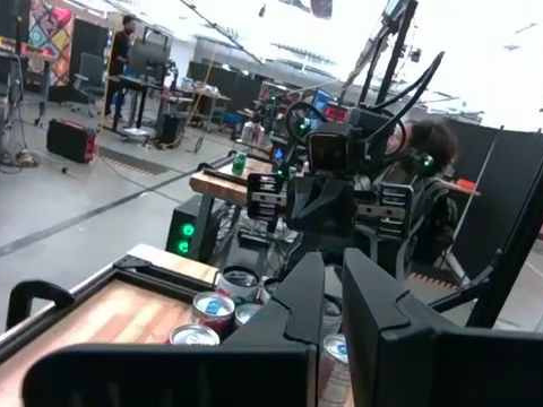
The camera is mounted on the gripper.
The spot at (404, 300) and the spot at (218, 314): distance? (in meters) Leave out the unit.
0.407

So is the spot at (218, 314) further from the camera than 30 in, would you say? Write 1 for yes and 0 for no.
0

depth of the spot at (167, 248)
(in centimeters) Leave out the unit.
238.5

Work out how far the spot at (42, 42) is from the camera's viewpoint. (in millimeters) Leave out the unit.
5150

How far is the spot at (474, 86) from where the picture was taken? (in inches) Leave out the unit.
166.1

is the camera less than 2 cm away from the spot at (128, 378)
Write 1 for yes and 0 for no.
0

